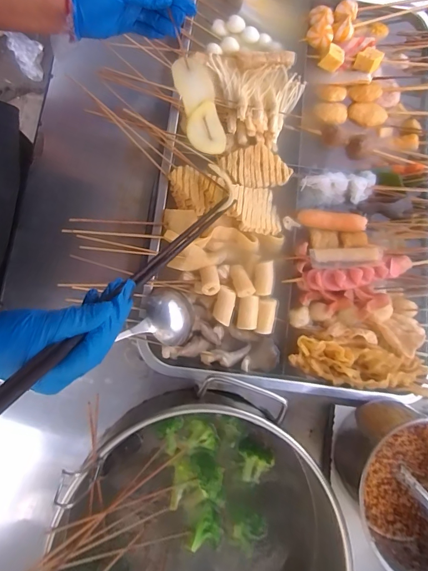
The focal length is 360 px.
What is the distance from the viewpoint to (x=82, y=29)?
12.80 inches

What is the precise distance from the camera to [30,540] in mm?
529

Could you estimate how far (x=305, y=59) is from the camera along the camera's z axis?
49.0 cm

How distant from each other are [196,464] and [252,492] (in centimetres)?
8.7

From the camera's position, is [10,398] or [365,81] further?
[365,81]

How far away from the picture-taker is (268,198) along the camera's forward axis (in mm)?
494

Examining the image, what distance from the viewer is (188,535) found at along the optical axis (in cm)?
50.3

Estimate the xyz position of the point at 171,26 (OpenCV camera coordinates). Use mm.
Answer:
(-47, -294, 339)

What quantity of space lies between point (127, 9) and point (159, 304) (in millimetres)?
347

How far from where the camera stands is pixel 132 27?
0.353 meters

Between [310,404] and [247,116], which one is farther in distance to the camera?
[310,404]

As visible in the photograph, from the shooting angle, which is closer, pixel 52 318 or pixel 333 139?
pixel 52 318

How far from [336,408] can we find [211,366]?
16.1 centimetres

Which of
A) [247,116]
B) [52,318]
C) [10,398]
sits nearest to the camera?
[10,398]

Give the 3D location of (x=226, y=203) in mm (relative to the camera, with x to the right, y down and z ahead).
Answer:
(15, -112, 446)

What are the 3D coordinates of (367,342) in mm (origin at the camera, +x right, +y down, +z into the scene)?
(190, 55, 504)

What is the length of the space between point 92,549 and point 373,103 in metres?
0.655

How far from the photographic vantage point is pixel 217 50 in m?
0.456

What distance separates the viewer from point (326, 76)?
0.503 meters

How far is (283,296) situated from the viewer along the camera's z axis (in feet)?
1.686

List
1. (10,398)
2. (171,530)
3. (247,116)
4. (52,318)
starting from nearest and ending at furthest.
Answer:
(10,398), (52,318), (247,116), (171,530)

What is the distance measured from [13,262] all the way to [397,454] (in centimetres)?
52.2

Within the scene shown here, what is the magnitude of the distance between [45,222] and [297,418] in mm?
421
